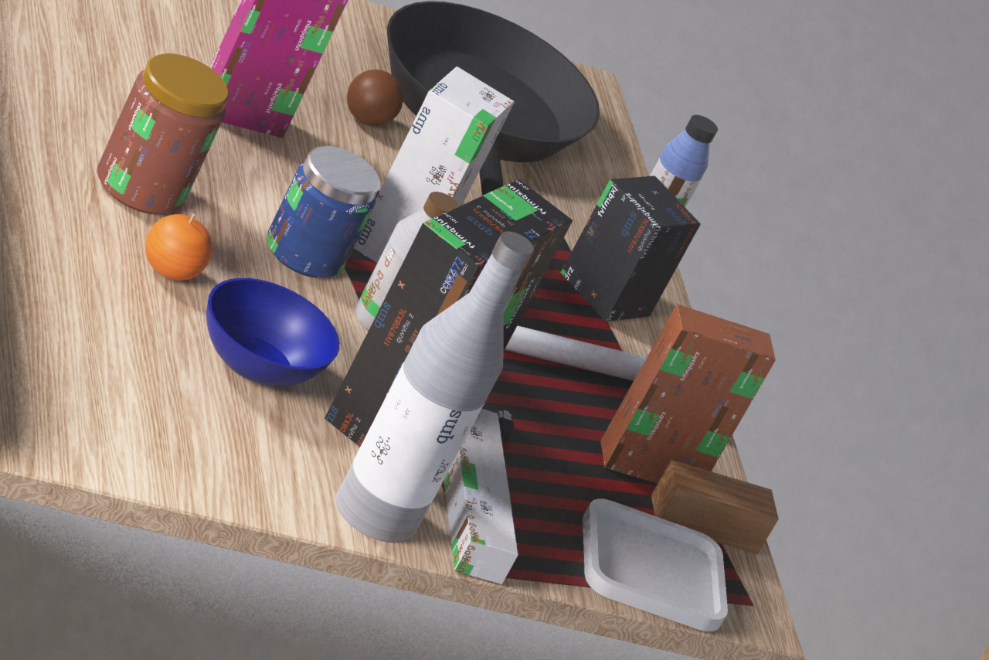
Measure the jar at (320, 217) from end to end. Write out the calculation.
True size ≈ 12.1 cm
Opposite edges: (295, 270), (352, 153)
Size in pixels = √((352 - 295)² + (270 - 153)²) = 130 px
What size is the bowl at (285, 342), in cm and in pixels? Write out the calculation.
True size ≈ 12.1 cm
Opposite edges: (207, 303), (329, 364)
Size in pixels = √((329 - 207)² + (364 - 303)²) = 136 px
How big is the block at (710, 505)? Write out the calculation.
True size ≈ 11.4 cm
Opposite edges: (654, 489), (774, 525)
Size in pixels = √((774 - 654)² + (525 - 489)²) = 125 px
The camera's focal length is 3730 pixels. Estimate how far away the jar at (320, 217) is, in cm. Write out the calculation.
Distance from the camera = focal length × true size / size in pixels = 3730 × 12.1 / 130 = 347.2 cm
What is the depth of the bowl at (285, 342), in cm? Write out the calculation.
Distance from the camera = focal length × true size / size in pixels = 3730 × 12.1 / 136 = 331.9 cm
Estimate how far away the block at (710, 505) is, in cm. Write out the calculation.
Distance from the camera = focal length × true size / size in pixels = 3730 × 11.4 / 125 = 340.2 cm
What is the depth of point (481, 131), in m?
3.445
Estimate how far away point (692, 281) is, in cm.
521.8
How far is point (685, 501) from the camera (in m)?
3.372
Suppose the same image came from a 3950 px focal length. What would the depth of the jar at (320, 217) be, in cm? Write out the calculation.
Distance from the camera = focal length × true size / size in pixels = 3950 × 12.1 / 130 = 367.7 cm
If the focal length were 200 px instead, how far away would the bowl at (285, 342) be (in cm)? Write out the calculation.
Distance from the camera = focal length × true size / size in pixels = 200 × 12.1 / 136 = 17.8 cm
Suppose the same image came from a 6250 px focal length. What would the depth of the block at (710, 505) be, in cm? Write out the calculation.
Distance from the camera = focal length × true size / size in pixels = 6250 × 11.4 / 125 = 570.0 cm
